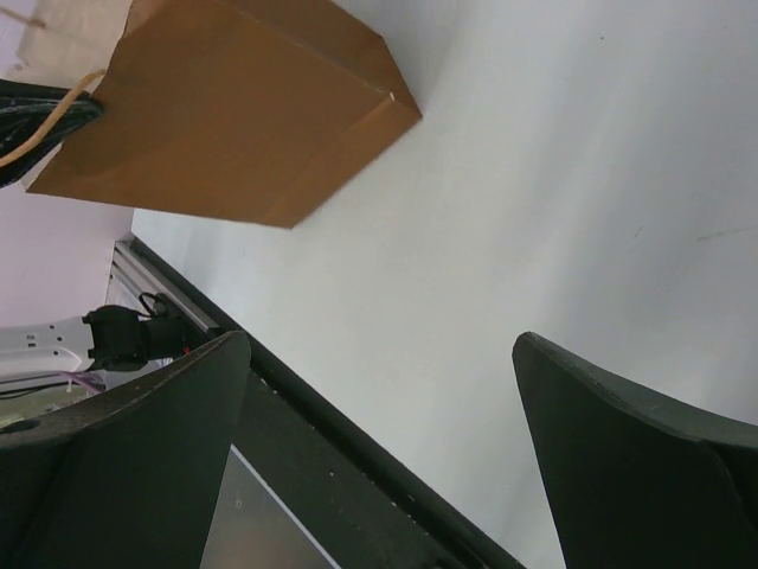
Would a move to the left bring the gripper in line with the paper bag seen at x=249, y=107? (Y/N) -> Y
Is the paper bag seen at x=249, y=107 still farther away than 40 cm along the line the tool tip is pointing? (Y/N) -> N
